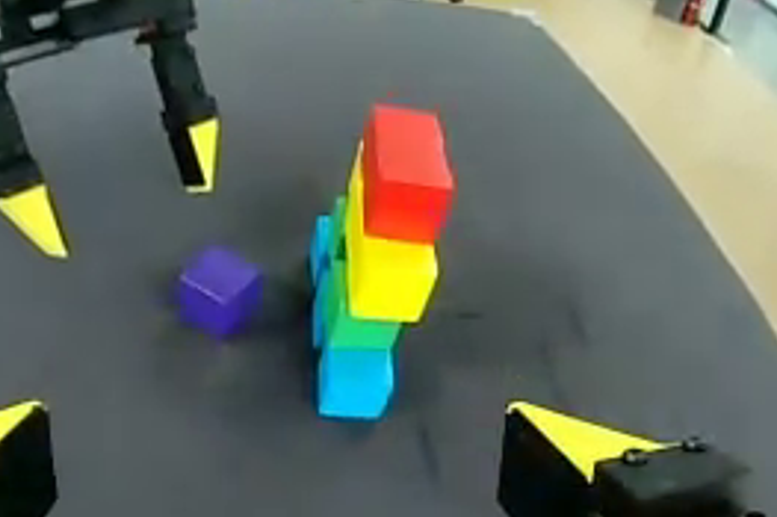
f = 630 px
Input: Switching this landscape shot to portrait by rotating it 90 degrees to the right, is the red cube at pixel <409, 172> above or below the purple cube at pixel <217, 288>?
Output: Below
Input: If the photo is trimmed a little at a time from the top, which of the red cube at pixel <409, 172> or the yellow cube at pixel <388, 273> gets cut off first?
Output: The red cube
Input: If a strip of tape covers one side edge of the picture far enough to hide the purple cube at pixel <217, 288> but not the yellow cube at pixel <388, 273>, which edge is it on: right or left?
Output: Left
